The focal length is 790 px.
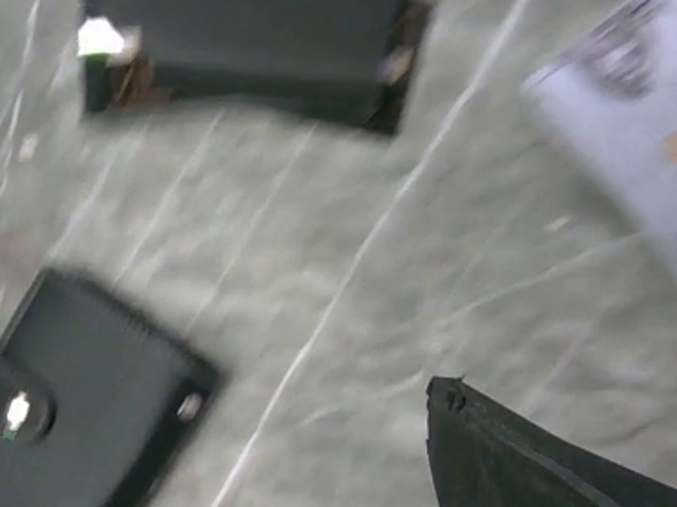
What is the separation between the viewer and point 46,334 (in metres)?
0.284

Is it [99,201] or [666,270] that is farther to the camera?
[99,201]

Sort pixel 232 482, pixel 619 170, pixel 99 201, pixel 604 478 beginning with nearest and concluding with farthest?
1. pixel 604 478
2. pixel 619 170
3. pixel 232 482
4. pixel 99 201

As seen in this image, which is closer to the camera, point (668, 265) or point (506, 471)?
point (506, 471)

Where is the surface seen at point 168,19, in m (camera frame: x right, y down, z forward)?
(-0.064, -0.088, 0.294)

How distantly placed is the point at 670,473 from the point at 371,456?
0.093 meters

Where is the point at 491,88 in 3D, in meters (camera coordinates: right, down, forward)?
(0.051, -0.056, 0.283)

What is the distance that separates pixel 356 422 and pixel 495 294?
0.064 meters

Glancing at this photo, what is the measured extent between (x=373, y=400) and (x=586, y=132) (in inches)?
4.36

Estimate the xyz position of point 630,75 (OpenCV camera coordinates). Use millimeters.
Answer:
(89, -55, 263)

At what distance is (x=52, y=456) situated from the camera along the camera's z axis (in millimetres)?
276

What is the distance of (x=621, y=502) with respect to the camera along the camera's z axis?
90 millimetres

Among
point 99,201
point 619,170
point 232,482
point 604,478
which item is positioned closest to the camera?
point 604,478

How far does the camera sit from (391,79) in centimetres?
28.6

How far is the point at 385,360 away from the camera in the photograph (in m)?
0.278

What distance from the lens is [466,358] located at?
0.274m

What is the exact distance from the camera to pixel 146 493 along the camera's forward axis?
10.87 inches

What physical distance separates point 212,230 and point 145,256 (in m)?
0.028

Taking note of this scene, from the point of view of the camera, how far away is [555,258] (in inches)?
10.77

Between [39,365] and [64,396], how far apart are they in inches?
0.63

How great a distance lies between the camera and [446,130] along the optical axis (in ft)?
0.930

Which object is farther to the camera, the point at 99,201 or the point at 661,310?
the point at 99,201

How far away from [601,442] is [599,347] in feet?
0.099
